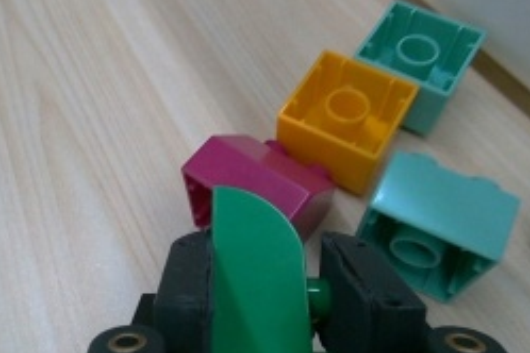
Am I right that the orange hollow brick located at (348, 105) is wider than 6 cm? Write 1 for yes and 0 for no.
0
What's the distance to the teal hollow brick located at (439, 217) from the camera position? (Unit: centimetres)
Around 10.8 cm
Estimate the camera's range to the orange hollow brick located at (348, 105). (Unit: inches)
Around 5.6 in
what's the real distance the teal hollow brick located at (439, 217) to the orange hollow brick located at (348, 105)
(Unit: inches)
Around 2.0 in
